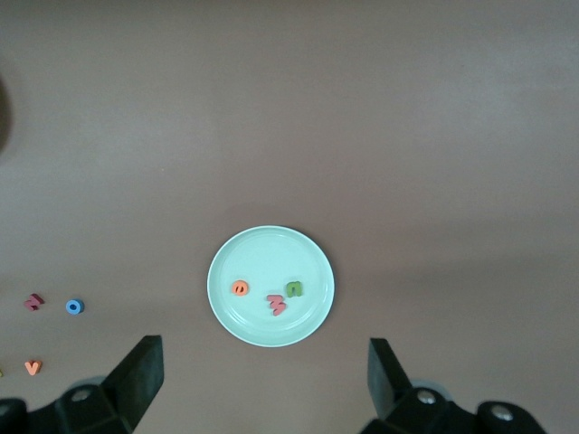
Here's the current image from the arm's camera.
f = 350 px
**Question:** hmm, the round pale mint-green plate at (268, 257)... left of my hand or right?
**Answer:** Left

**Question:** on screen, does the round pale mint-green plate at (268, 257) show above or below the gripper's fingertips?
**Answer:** Above

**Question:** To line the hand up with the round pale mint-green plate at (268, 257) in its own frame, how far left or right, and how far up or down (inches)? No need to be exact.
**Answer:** Left by 1 in, then down by 2 in

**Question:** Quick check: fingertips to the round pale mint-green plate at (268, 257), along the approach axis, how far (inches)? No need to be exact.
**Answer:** Approximately 15 in

